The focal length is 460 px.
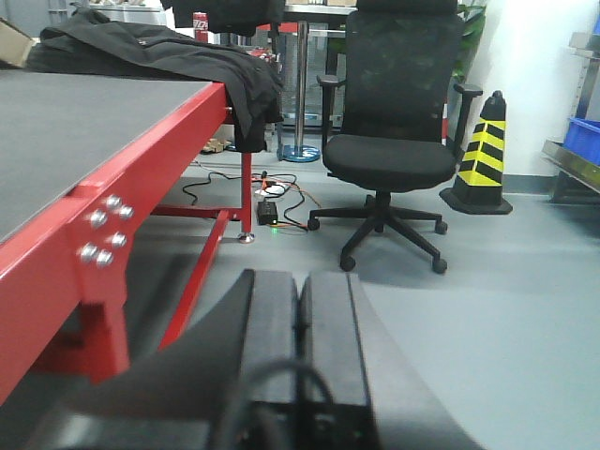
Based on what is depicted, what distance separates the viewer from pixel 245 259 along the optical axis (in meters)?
1.914

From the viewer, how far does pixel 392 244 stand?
2060 mm

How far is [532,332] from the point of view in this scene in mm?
1542

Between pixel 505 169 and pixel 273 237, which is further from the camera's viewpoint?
pixel 505 169

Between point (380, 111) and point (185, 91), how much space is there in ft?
3.732

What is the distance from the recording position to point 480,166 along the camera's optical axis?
7.832 feet

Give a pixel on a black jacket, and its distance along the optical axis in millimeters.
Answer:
[168, 52], 1328 millimeters

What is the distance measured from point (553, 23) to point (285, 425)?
277.3 cm

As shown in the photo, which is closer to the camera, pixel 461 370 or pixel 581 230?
pixel 461 370

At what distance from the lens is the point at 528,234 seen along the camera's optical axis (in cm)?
218.2

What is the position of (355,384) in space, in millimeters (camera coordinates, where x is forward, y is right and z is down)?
(78, 11, 31)

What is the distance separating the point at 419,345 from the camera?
146.4cm

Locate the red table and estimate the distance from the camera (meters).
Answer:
(132, 177), 0.633 meters

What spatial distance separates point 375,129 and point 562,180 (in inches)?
49.40

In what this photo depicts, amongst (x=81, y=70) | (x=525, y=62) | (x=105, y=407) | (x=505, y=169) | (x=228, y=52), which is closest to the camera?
(x=105, y=407)

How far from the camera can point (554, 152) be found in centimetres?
237.5

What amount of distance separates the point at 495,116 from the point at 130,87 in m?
1.872

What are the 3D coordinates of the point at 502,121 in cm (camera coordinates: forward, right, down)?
(232.4, 107.4, -40.4)

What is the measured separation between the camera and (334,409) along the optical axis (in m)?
0.075
